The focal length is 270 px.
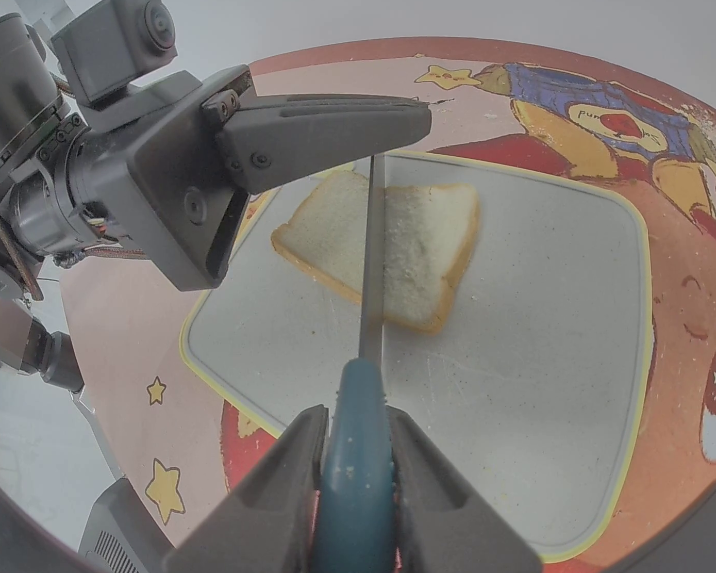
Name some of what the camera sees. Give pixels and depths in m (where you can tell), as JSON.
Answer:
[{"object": "knife", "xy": [371, 268]}, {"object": "light cutting board", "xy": [533, 364], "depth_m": 0.107}]

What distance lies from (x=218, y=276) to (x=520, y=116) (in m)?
0.248

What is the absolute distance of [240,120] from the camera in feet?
0.249

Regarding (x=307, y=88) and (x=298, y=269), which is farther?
(x=307, y=88)

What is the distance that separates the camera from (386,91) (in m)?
0.238

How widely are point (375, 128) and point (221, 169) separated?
55mm

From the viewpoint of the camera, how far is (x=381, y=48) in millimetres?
302

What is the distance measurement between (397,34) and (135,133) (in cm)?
44.0

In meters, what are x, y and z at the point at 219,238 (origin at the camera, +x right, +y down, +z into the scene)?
(-0.048, -0.016, 0.085)

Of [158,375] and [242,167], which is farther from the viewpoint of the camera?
[158,375]

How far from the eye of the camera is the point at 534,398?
0.101m

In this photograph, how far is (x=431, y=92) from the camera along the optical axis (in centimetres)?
21.8

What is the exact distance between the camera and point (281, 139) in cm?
7.9

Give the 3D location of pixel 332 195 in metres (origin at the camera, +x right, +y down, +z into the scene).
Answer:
(-0.017, -0.060, 0.170)

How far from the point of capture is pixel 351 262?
0.144m

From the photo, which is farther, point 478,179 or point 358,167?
point 358,167

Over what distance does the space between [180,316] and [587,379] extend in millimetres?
253

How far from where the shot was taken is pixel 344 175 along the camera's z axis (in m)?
0.178
